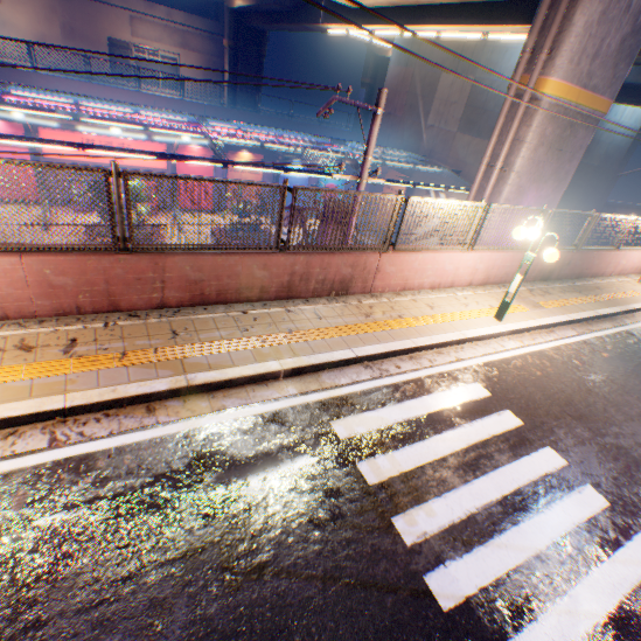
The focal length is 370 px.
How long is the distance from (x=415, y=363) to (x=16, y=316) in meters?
6.36

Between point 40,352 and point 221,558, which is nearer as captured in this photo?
point 221,558

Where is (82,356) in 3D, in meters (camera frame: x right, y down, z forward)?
(-3.27, 0.51, 5.32)

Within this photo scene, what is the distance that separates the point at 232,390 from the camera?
552 centimetres

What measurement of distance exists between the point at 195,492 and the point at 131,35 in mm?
47619

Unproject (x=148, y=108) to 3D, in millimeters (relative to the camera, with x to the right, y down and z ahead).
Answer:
(-10545, -13082, 24264)

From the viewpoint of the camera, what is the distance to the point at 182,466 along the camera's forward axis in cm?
436

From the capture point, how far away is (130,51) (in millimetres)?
38679

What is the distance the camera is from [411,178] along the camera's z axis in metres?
28.2

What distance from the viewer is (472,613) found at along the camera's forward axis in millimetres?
3490

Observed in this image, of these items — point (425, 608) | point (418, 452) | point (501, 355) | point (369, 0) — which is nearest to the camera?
point (425, 608)

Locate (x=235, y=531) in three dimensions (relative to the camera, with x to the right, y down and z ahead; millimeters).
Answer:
(-870, 2188, 3823)

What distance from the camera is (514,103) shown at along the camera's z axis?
10726 mm

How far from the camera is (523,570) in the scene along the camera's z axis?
12.9 ft

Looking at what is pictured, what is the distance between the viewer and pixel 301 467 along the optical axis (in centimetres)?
460

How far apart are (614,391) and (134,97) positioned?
2801 centimetres

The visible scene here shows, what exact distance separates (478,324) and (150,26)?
45985 mm

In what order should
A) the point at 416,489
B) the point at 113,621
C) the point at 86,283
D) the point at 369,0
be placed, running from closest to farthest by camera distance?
the point at 113,621
the point at 416,489
the point at 86,283
the point at 369,0

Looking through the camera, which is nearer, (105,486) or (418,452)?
(105,486)

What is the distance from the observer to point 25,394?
4622mm

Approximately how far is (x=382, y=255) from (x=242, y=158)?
23504 millimetres

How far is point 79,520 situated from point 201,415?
5.54ft

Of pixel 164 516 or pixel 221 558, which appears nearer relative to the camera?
pixel 221 558
